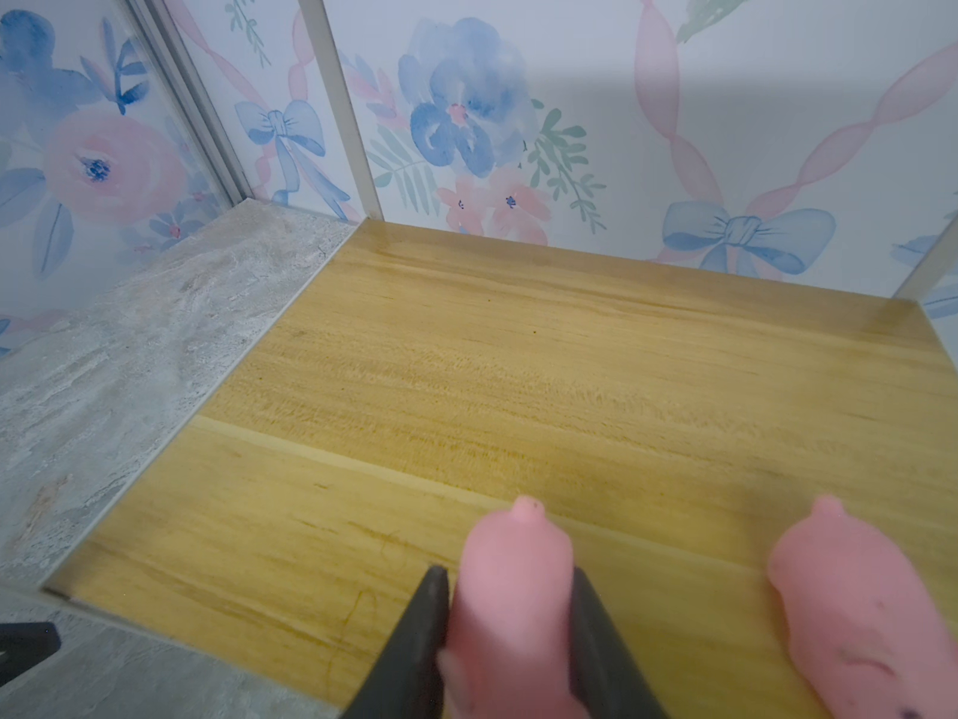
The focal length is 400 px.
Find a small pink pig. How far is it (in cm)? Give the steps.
Position in the image: (876, 652)
Edges: (815, 690), (918, 577)
Apparent span = sqrt((918 - 815)^2 + (690 - 577)^2) = 153 px
Actual span: about 3.4 cm
Distance from the camera = focal length * actual span / apparent span = 400 * 3.4 / 153 = 8.9 cm
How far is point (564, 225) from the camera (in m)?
0.46
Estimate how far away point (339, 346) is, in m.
0.18
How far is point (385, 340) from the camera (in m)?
0.18
